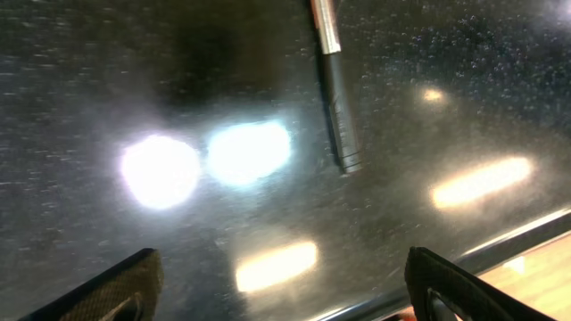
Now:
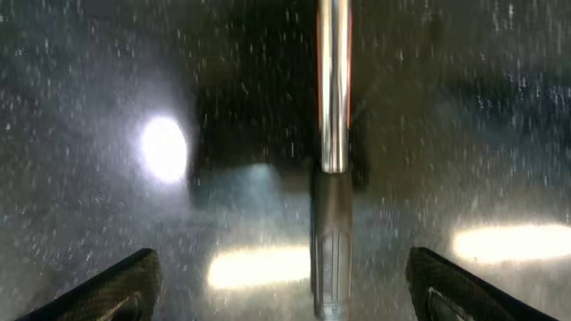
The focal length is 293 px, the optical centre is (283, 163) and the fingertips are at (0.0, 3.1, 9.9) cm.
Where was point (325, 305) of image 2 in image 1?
[344, 156]
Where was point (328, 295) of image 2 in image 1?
[347, 148]
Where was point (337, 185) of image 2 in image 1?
[337, 60]
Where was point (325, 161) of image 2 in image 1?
[326, 46]
